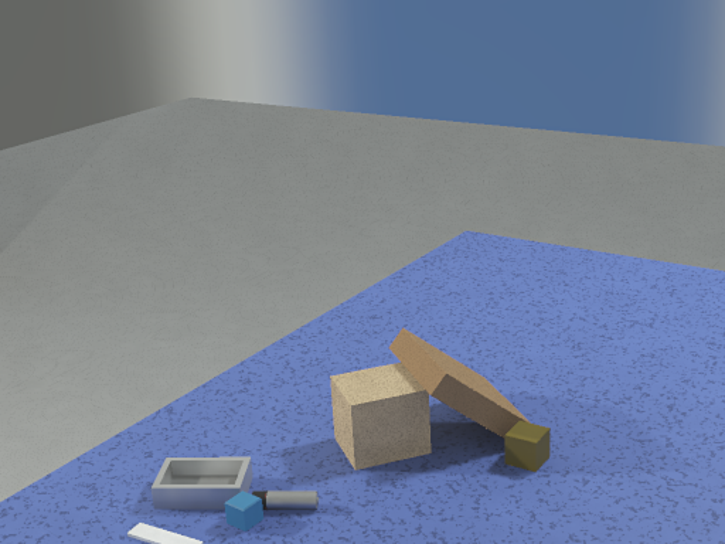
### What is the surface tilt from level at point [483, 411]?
90 deg

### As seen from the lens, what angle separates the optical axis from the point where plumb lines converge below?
69 deg

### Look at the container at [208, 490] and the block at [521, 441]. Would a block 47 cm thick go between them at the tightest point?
No

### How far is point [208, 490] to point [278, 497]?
7 cm

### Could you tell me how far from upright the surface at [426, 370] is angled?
40 deg

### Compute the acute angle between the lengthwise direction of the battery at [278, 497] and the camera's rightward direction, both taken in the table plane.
6 deg

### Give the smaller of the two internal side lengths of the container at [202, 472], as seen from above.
5 cm

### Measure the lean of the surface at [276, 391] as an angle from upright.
90 deg

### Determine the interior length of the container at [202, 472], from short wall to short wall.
8 cm

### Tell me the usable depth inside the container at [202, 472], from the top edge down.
2 cm

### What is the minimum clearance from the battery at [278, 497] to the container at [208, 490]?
1 cm

